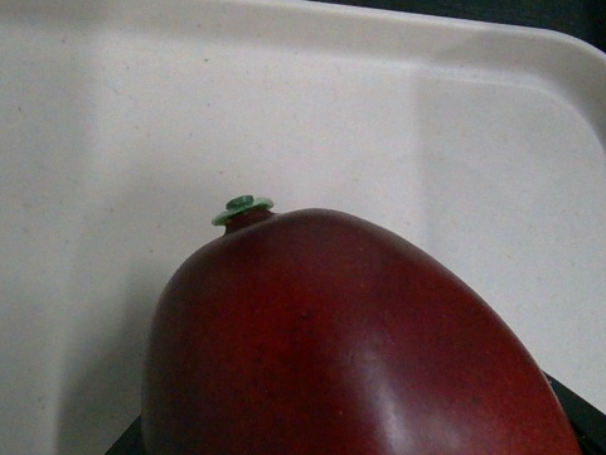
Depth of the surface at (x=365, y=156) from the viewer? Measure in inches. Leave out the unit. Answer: 4.9
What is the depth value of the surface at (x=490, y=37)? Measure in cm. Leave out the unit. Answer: 13.2
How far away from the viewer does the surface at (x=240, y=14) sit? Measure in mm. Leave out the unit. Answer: 123
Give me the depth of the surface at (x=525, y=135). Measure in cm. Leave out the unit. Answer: 13.4
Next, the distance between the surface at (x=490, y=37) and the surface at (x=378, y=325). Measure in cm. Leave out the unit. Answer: 10.0
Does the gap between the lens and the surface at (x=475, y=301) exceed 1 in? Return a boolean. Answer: true
